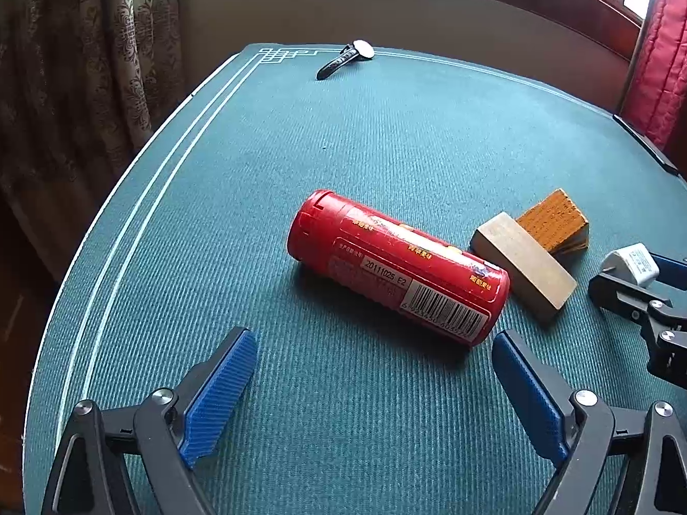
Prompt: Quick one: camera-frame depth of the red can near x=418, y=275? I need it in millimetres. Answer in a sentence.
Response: In this image, the depth of the red can near x=418, y=275 is roughly 114 mm.

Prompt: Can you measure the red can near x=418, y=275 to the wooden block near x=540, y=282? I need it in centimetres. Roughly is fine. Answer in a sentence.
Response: Going straight from the red can near x=418, y=275 to the wooden block near x=540, y=282 covers 7 cm.

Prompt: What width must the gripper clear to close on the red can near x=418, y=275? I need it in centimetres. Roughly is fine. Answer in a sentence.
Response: To grasp the red can near x=418, y=275, the gripper must open about 3 cm.

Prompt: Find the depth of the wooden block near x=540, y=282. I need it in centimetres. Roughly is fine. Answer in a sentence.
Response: The estimated depth of the wooden block near x=540, y=282 from the camera is 13 cm.

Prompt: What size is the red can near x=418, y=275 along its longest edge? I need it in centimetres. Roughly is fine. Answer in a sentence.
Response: Along its longest axis, the red can near x=418, y=275 measures 9 cm.

